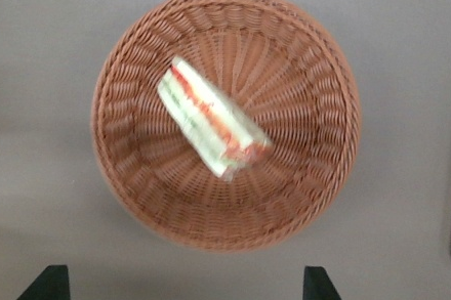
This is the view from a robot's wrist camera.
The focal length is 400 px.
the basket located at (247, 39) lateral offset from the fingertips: 1.8 in right
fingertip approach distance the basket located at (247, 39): 12.3 in
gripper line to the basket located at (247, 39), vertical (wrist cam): 4.8 in up
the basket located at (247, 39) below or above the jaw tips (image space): above
